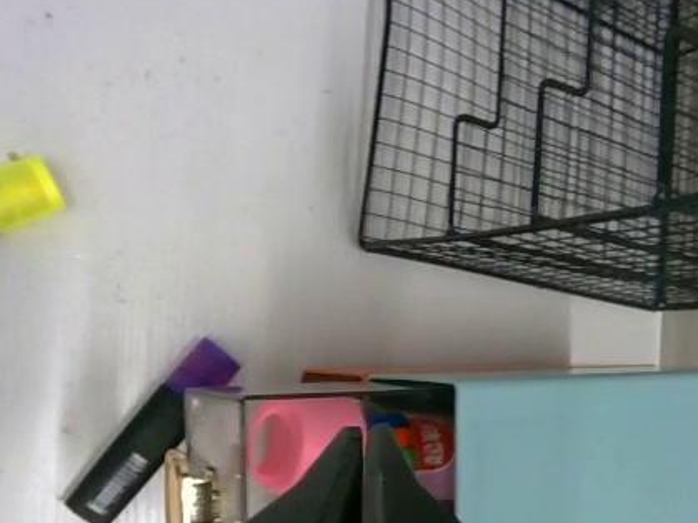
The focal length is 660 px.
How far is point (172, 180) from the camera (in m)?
0.340
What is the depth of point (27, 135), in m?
0.304
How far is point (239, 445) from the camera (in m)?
0.258
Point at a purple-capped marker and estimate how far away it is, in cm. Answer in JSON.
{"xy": [129, 462], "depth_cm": 31.6}
